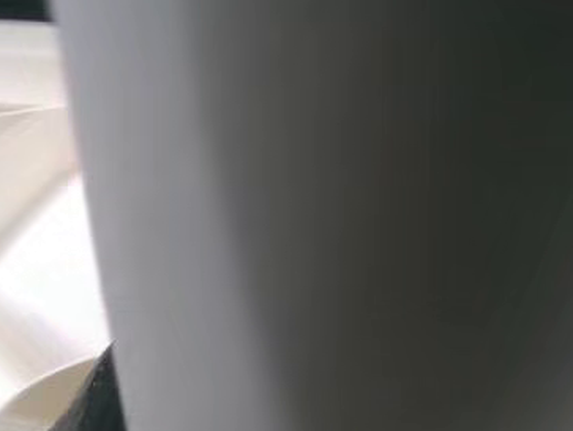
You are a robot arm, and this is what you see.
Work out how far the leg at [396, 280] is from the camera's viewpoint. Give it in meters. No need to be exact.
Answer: Around 0.05 meters.
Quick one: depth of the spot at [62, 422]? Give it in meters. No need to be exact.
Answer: Maybe 0.07 meters.
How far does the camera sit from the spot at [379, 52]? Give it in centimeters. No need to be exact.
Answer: 5 centimeters from the camera.
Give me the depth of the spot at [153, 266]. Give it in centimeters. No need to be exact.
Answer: I'd estimate 6 centimeters.
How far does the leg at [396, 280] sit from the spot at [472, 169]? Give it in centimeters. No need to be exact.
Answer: ~1 centimeter
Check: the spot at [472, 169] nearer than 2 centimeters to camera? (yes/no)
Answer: no
